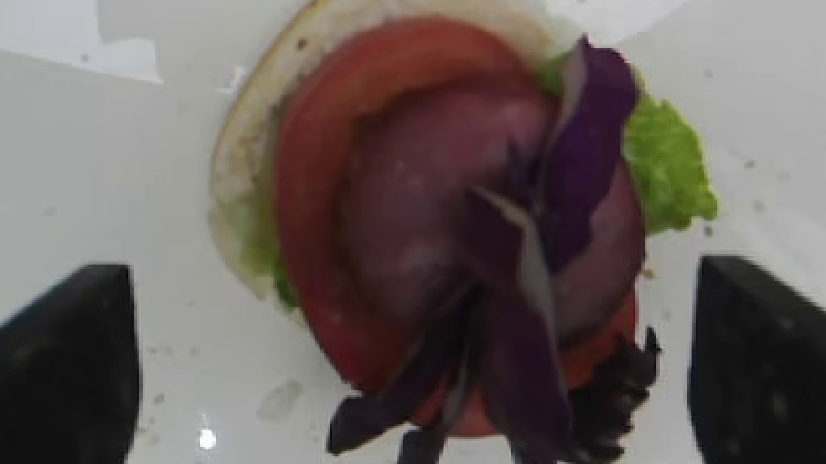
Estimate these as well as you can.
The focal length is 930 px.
[INFO] approach-axis distance from the fingertips to the tomato slice at (414, 54): 6.5 cm.
[INFO] Wrist image vertical direction from the tool axis for the tomato slice at (414, 54): Up.
